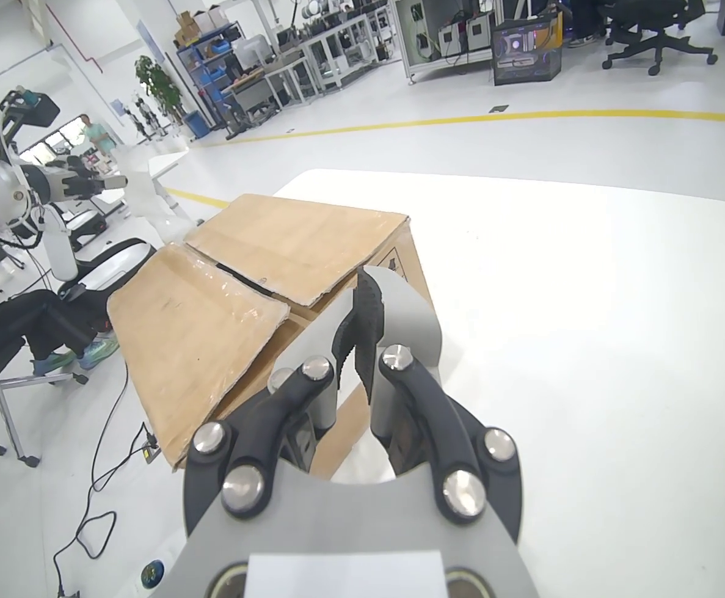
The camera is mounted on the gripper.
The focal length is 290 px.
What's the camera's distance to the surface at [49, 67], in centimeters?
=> Close to 422 cm.
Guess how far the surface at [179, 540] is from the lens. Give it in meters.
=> Maybe 0.55 m.
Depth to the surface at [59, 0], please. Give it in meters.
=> About 3.86 m from the camera.
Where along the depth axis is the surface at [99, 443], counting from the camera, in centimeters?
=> Approximately 127 cm.
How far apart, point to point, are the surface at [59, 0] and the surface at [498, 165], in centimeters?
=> About 747 cm apart.
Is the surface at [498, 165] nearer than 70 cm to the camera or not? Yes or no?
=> no
